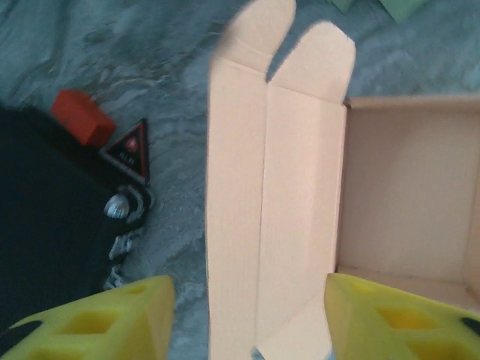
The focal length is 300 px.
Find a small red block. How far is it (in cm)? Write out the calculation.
Position in the image: (73, 109)
Edges: (58, 93), (106, 141)
Apparent span = √((106 - 58)² + (141 - 93)²) = 68 px
Actual span ≈ 6.8 cm
Distance from the camera = focal length · actual span / apparent span = 300 · 6.8 / 68 = 30.0 cm
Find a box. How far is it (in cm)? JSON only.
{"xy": [357, 187], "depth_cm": 25.9}
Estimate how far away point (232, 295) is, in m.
0.135
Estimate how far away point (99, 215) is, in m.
0.265
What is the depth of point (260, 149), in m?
0.139
